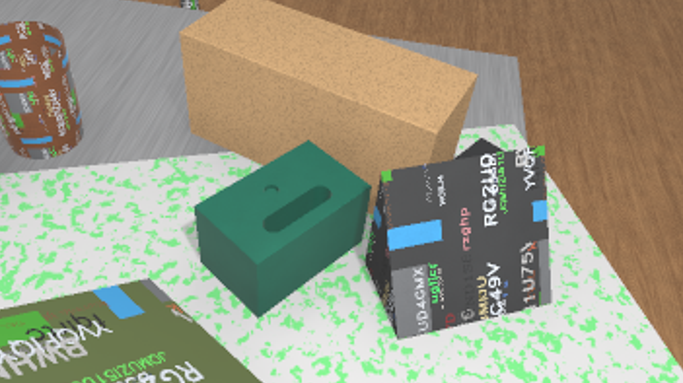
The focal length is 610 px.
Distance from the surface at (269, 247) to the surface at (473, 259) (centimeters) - 13 centimeters
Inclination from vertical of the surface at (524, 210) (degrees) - 36°
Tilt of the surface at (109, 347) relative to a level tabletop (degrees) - 33°
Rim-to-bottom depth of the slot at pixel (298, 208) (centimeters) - 2 centimeters
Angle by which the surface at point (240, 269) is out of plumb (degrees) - 0°
